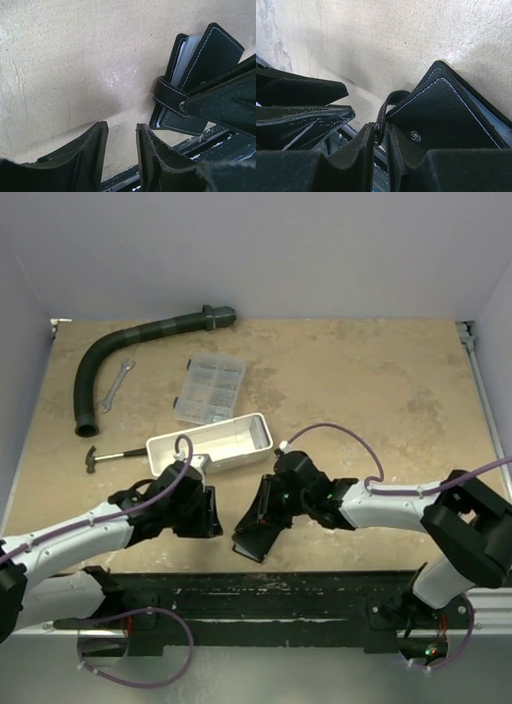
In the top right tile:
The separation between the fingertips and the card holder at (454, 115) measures 2.3 in.
